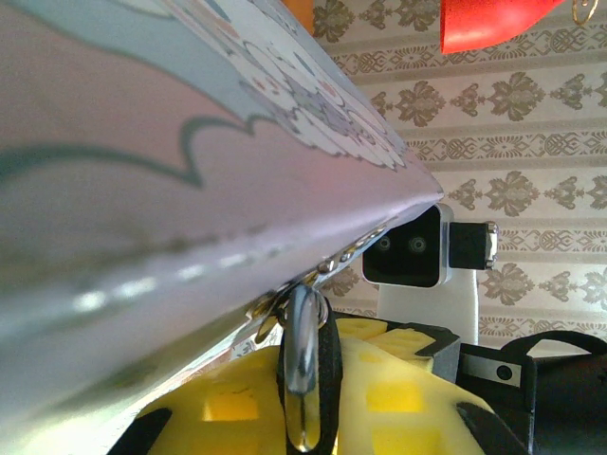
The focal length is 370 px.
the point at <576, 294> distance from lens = 0.544 m
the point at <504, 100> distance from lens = 0.532 m
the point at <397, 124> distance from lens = 0.580 m
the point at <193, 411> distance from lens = 0.064 m
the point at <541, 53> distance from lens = 0.510 m
